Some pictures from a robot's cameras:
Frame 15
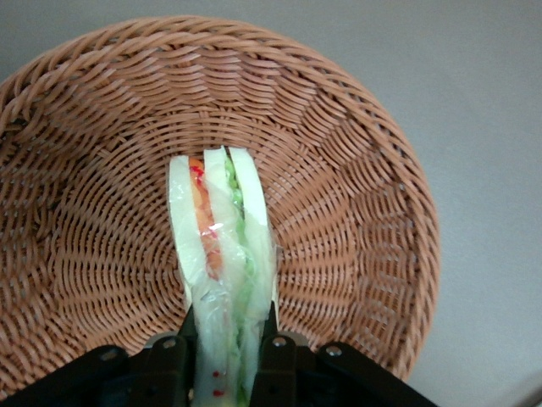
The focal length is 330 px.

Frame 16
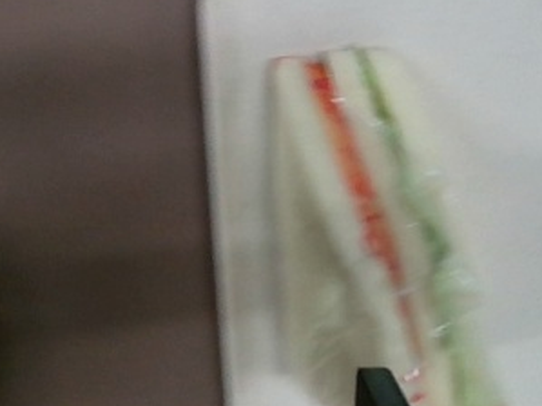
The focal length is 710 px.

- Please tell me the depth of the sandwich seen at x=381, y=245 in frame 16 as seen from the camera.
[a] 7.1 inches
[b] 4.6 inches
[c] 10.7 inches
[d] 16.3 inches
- c
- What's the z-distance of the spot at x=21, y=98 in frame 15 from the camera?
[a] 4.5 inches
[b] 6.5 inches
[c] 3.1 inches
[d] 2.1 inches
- b
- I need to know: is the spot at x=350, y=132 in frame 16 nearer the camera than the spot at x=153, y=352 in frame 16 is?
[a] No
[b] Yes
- b
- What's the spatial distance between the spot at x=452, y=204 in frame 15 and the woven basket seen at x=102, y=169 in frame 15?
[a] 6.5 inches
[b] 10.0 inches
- b
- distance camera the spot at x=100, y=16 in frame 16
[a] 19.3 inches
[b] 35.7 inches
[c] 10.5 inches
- c
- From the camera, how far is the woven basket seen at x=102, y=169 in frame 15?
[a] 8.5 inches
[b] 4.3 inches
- a
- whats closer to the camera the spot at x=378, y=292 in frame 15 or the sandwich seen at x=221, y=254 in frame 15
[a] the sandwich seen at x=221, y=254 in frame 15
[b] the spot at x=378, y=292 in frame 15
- a
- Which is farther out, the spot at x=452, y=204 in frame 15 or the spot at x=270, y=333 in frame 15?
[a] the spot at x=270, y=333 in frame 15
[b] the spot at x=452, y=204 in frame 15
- b
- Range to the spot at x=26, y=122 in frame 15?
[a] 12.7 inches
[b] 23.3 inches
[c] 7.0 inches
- c
